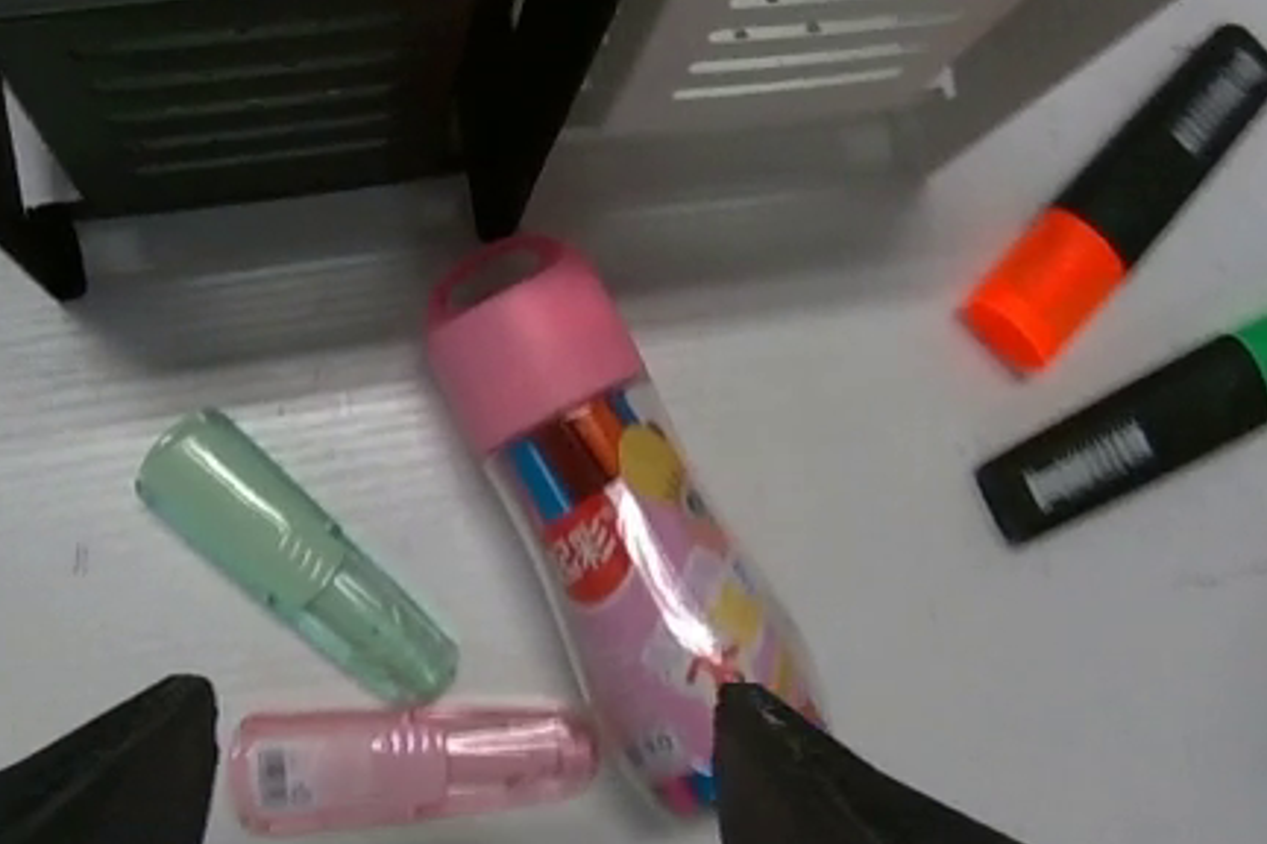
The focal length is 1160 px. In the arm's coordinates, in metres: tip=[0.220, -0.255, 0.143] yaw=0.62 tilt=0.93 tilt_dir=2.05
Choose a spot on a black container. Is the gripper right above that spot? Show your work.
Black container: pixel (215, 13)
Going straight down, the gripper lands at: (388, 667)
Offset right in the image ≈ -0.032 m
Offset up in the image ≈ 0.093 m
Image right, in the arm's axes = (cos(yaw), sin(yaw)) = (cos(0.62), sin(0.62)) = (0.814, 0.581)
Image up, in the arm's axes = (-sin(yaw), cos(yaw)) = (-0.581, 0.814)
Move = offset right * image right + offset up * image up = -0.032 * (0.814, 0.581) + 0.093 * (-0.581, 0.814) = (-0.080, 0.057) m
Target = tip + move = (0.220, -0.255) + (-0.080, 0.057) = (0.140, -0.198) m
Length of the move = sqrt((-0.080)^2 + 0.057^2) = 0.098 m
Lined up (within 0.02 m)? 0.098 >= 0.02, so no
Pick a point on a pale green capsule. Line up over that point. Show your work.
Pale green capsule: pixel (294, 558)
Going straight down, the gripper lands at: (388, 667)
Offset right in the image ≈ -0.021 m
Offset up in the image ≈ 0.025 m
Image right, in the arm's axes = (cos(yaw), sin(yaw)) = (cos(0.62), sin(0.62)) = (0.814, 0.581)
Image up, in the arm's axes = (-sin(yaw), cos(yaw)) = (-0.581, 0.814)
Move = offset right * image right + offset up * image up = -0.021 * (0.814, 0.581) + 0.025 * (-0.581, 0.814) = (-0.032, 0.008) m
Target = tip + move = (0.220, -0.255) + (-0.032, 0.008) = (0.188, -0.247) m
Length of the move = sqrt((-0.032)^2 + 0.008^2) = 0.033 m
Lined up before moving (within 0.02 m)? 0.033 >= 0.02, so no
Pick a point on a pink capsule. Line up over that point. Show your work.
Pink capsule: pixel (412, 763)
Going straight down, the gripper lands at: (388, 667)
Offset right in the image ≈ 0.006 m
Offset up in the image ≈ -0.023 m
Image right, in the arm's axes = (cos(yaw), sin(yaw)) = (cos(0.62), sin(0.62)) = (0.814, 0.581)
Image up, in the arm's axes = (-sin(yaw), cos(yaw)) = (-0.581, 0.814)
Move = offset right * image right + offset up * image up = 0.006 * (0.814, 0.581) + (-0.023) * (-0.581, 0.814) = (0.018, -0.015) m
Target = tip + move = (0.220, -0.255) + (0.018, -0.015) = (0.238, -0.270) m
Length of the move = sqrt(0.018^2 + (-0.015)^2) = 0.023 m
Lined up before moving (within 0.02 m)? 0.023 >= 0.02, so no
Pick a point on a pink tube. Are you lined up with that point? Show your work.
Pink tube: pixel (611, 569)
Going straight down, the gripper lands at: (388, 667)
Offset right in the image ≈ 0.044 m
Offset up in the image ≈ 0.022 m
Image right, in the arm's axes = (cos(yaw), sin(yaw)) = (cos(0.62), sin(0.62)) = (0.814, 0.581)
Image up, in the arm's axes = (-sin(yaw), cos(yaw)) = (-0.581, 0.814)
Move = offset right * image right + offset up * image up = 0.044 * (0.814, 0.581) + 0.022 * (-0.581, 0.814) = (0.023, 0.043) m
Target = tip + move = (0.220, -0.255) + (0.023, 0.043) = (0.243, -0.212) m
Length of the move = sqrt(0.023^2 + 0.043^2) = 0.049 m
Lined up (within 0.02 m)? 0.049 >= 0.02, so no
